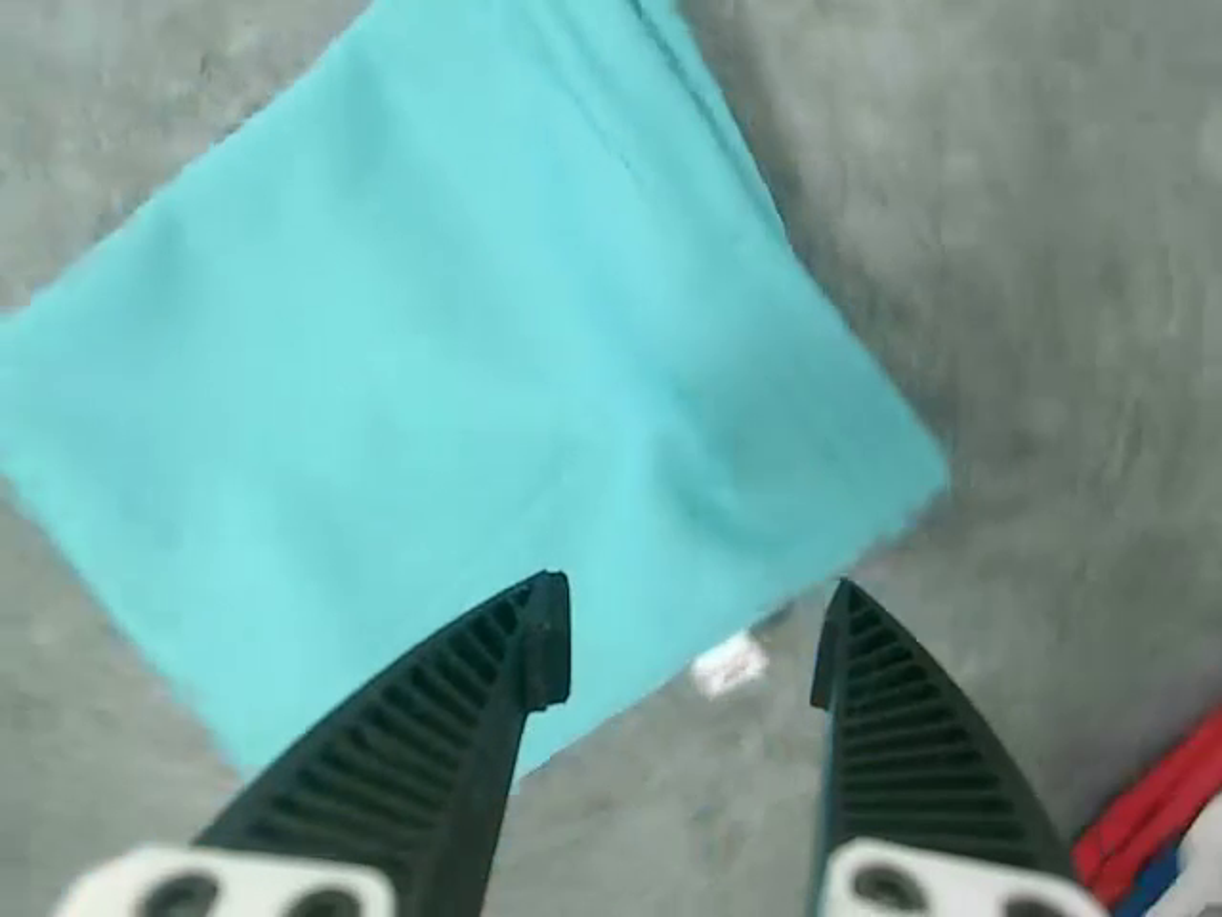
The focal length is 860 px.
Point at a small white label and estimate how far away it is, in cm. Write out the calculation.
Location: (728, 669)
Endpoints: (695, 682), (761, 649)
Size in pixels = √((761 − 695)² + (682 − 649)²) = 74 px
True size ≈ 1.8 cm
Distance = focal length × true size ÷ size in pixels = 860 × 1.8 ÷ 74 = 20.9 cm
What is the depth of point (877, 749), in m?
0.094
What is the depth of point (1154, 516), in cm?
20.6
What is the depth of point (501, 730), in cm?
10.7
